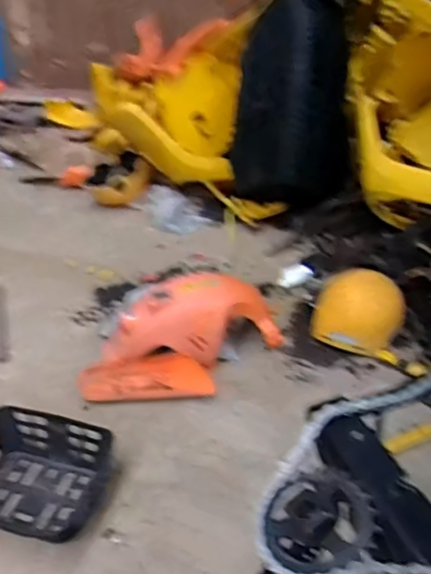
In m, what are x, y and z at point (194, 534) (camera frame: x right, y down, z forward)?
(-0.038, 0.482, 1.015)

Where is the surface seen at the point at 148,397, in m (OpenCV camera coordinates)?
(-0.165, 0.274, 1.330)

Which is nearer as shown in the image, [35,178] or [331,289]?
[331,289]

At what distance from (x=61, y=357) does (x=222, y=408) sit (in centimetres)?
48.6

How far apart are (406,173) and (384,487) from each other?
3.706ft

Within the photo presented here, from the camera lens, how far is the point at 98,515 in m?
1.05

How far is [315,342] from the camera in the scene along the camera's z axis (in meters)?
1.45

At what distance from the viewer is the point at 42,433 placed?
3.832 ft

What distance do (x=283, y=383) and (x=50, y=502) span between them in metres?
0.62

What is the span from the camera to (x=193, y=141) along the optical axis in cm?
205.2

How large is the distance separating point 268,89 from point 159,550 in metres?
1.31

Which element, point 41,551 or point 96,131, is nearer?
point 41,551

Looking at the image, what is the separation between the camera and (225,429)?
124.8 centimetres

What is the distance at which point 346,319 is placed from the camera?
1.39m

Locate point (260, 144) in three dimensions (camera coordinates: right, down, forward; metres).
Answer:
(0.130, -0.424, 1.789)

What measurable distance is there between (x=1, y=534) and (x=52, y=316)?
0.73 meters

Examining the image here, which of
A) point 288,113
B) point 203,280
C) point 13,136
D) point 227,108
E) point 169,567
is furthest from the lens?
point 13,136

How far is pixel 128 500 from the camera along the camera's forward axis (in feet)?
3.67

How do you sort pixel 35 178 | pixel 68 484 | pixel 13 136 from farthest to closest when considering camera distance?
pixel 13 136
pixel 35 178
pixel 68 484

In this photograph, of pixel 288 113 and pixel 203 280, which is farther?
pixel 288 113

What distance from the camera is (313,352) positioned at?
56.38 inches

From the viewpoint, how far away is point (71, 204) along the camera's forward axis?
2.11m

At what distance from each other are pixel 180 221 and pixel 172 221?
0.110 feet
